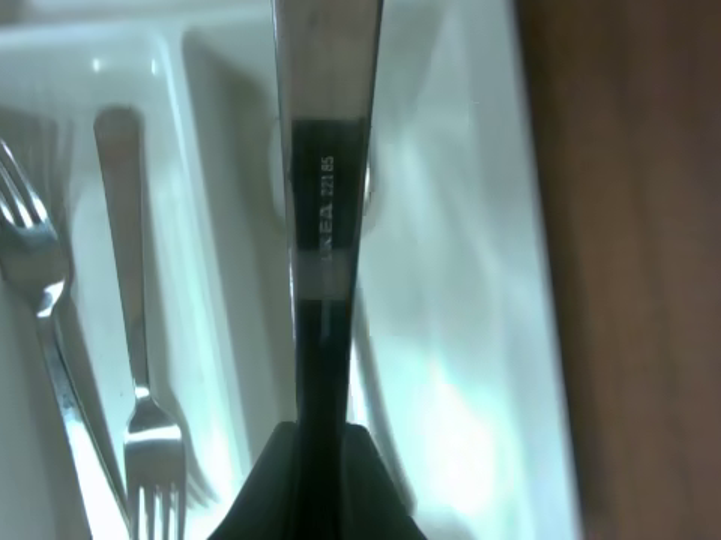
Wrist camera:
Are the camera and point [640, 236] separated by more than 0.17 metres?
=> yes
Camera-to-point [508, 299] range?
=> 0.186 metres
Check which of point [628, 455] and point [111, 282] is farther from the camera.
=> point [628, 455]
